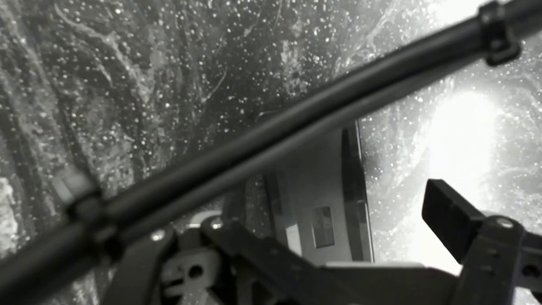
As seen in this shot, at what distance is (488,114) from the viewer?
188mm

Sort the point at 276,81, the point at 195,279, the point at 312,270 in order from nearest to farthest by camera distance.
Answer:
the point at 312,270 < the point at 195,279 < the point at 276,81

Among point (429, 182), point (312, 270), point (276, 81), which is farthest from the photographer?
point (276, 81)

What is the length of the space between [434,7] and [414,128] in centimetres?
6.4

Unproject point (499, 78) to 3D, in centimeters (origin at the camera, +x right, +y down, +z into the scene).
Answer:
(12.8, -4.2, 18.4)

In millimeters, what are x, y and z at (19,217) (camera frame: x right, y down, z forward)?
(-133, 35, 175)

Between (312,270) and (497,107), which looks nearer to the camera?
(312,270)

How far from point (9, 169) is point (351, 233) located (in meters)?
0.19

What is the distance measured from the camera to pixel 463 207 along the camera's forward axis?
127 mm

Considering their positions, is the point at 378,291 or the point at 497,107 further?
the point at 497,107

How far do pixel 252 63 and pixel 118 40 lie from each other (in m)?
0.07

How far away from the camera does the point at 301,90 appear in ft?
0.58

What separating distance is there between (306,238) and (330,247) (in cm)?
1.5

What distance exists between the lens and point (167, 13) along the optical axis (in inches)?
6.41

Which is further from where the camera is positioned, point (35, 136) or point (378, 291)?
point (35, 136)

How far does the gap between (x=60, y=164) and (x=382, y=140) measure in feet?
0.57

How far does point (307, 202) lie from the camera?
0.604ft

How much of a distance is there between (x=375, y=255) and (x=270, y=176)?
8.3 centimetres

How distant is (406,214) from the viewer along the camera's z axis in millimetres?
196

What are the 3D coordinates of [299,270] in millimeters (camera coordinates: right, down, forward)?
(7, 31, 85)

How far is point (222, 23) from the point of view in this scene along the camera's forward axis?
166mm

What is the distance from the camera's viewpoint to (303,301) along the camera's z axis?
73 mm

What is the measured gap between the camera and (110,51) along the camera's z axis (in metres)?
0.16
